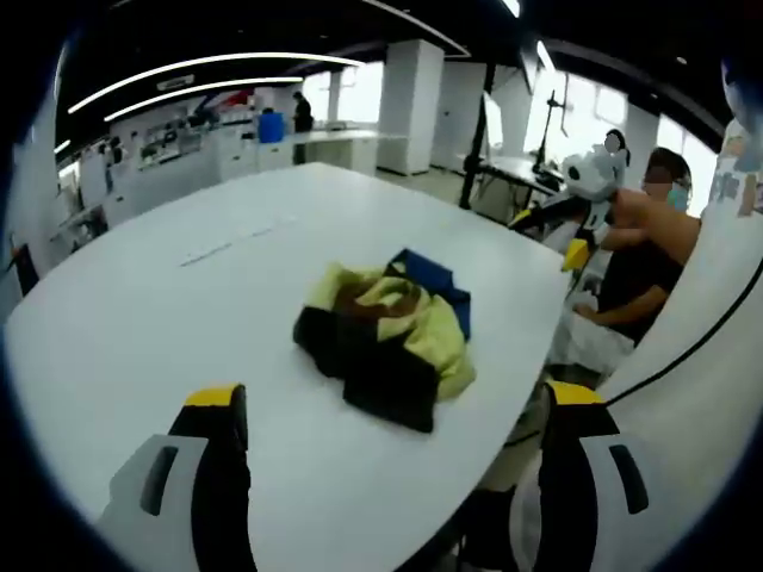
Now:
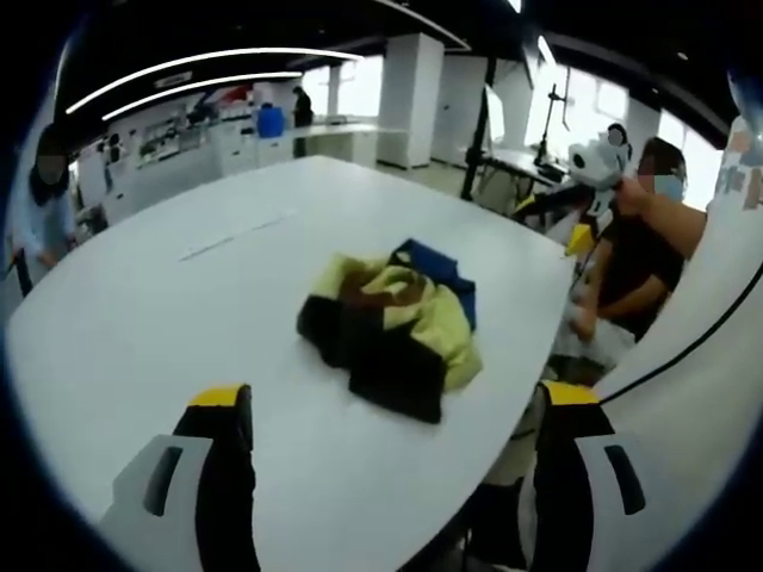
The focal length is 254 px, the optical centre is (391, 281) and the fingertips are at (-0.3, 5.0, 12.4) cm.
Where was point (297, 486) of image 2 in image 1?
[291, 488]
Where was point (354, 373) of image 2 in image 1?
[348, 383]
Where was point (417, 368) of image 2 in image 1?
[410, 378]
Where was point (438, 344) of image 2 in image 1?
[431, 355]
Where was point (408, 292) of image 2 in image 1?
[402, 303]
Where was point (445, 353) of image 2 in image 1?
[438, 363]
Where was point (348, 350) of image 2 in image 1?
[342, 360]
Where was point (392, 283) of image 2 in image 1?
[387, 294]
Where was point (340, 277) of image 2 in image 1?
[336, 287]
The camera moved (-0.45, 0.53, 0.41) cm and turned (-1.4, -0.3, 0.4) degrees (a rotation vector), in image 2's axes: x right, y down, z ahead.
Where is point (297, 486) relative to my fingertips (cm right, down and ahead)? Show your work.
Match in image 1: (291, 488)
Lens distortion: too large to triangulate
Depth ≈ 15.2 cm
Right of the camera ≈ -8.0 cm
Down from the camera ≈ 17.6 cm
Offset = (right, down, depth) - fingertips = (-8.0, 17.6, 15.2) - (-0.3, 5.0, 12.4) = (-7.7, 12.6, 2.8) cm
Between the fingers? no
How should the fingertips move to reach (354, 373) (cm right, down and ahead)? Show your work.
Match in image 1: (348, 383)
Lens distortion: small
Without the rotation = (348, 383) rotated by (1.4, 0.3, -0.4) degrees = (350, 376)
Shift in x = 350 - 354 = -4 px, too small to triangulate
Depth ≈ 24.5 cm
Right of the camera ≈ -3.7 cm
Down from the camera ≈ 9.4 cm
Offset = (right, down, depth) - fingertips = (-3.7, 9.4, 24.5) - (-0.3, 5.0, 12.4) = (-3.4, 4.4, 12.1) cm
Between the fingers? no
